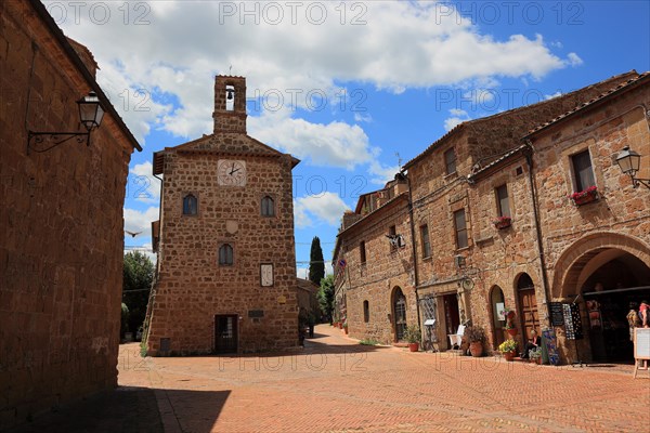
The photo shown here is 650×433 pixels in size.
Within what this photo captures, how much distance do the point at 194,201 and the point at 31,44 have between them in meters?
14.8

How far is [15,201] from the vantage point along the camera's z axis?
6.38 meters

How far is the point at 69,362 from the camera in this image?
8.13m

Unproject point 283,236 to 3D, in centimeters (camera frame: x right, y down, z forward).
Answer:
(-190, 91, 2209)

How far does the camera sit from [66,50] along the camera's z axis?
7.61 m

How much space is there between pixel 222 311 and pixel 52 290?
13710mm

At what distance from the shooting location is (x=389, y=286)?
22875mm

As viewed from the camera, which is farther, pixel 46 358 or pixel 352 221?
pixel 352 221

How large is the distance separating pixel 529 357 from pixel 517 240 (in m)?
3.33

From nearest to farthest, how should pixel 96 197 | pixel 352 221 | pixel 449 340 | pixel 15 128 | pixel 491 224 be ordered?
pixel 15 128 < pixel 96 197 < pixel 491 224 < pixel 449 340 < pixel 352 221

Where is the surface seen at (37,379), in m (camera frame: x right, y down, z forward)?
(-4.09, 2.32, 6.89)

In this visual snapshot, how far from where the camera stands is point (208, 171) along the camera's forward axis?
71.9 feet

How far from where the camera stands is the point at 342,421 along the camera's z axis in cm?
692

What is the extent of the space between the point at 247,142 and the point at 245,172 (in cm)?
148

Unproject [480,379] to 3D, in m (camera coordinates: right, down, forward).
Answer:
(3.46, 3.63, 10.79)

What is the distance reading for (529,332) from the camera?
14.2m

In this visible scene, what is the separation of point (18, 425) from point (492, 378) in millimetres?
9008

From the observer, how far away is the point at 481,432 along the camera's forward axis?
600 cm

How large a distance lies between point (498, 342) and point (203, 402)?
404 inches

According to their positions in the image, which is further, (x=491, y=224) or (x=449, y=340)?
(x=449, y=340)

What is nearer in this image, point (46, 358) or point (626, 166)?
point (46, 358)

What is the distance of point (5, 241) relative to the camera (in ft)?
20.0

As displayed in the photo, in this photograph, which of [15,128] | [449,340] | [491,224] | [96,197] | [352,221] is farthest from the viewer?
[352,221]
